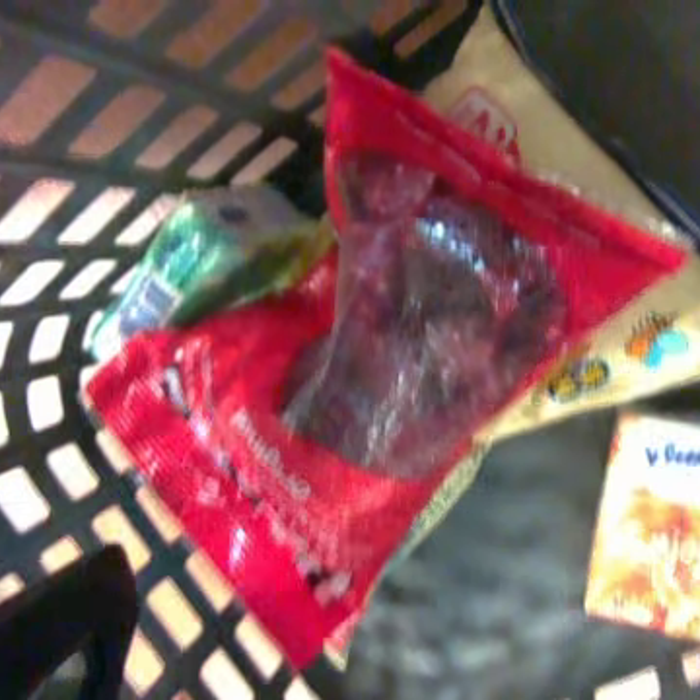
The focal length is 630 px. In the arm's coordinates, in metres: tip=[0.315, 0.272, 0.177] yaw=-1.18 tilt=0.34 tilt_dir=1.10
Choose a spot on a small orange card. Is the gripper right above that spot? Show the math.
Small orange card: at (683, 525)
Going straight down, the gripper lands at: (494, 421)
Error right in the image ≈ 0.058 m
Error up in the image ≈ -0.045 m
Image right, in the arm's axes = (cos(yaw), sin(yaw)) = (cos(-1.18), sin(-1.18)) = (0.381, -0.925)
Image up, in the arm's axes = (-sin(yaw), cos(yaw)) = (0.925, 0.381)
Move = error right × image right + error up × image up = 0.058 × (0.381, -0.925) + (-0.045) × (0.925, 0.381) = (-0.020, -0.071) m
New position = tip + move = (0.315, 0.272) + (-0.020, -0.071) = (0.295, 0.201) m
Distance to move = √((-0.020)² + (-0.071)²) = 0.074 m
Lined up (within 0.02 m)? 0.074 ≥ 0.02, so no
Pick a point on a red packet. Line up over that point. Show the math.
Red packet: at (395, 370)
Going straight down, the gripper lands at: (494, 421)
Error right in the image ≈ -0.024 m
Error up in the image ≈ 0.014 m
Image right, in the arm's axes = (cos(yaw), sin(yaw)) = (cos(-1.18), sin(-1.18)) = (0.381, -0.925)
Image up, in the arm's axes = (-sin(yaw), cos(yaw)) = (0.925, 0.381)
Move = error right × image right + error up × image up = -0.024 × (0.381, -0.925) + 0.014 × (0.925, 0.381) = (0.004, 0.028) m
New position = tip + move = (0.315, 0.272) + (0.004, 0.028) = (0.319, 0.300) m
Distance to move = √(0.004² + 0.028²) = 0.028 m
Already lined up (within 0.02 m)? 0.028 ≥ 0.02, so no
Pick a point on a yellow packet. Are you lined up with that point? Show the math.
Yellow packet: at (665, 314)
Going straight down, the gripper lands at: (494, 421)
Error right in the image ≈ 0.044 m
Error up in the image ≈ 0.028 m
Image right, in the arm's axes = (cos(yaw), sin(yaw)) = (cos(-1.18), sin(-1.18)) = (0.381, -0.925)
Image up, in the arm's axes = (-sin(yaw), cos(yaw)) = (0.925, 0.381)
Move = error right × image right + error up × image up = 0.044 × (0.381, -0.925) + 0.028 × (0.925, 0.381) = (0.043, -0.030) m
New position = tip + move = (0.315, 0.272) + (0.043, -0.030) = (0.358, 0.242) m
Distance to move = √(0.043² + (-0.030)²) = 0.052 m
Lined up (within 0.02 m)? 0.052 ≥ 0.02, so no
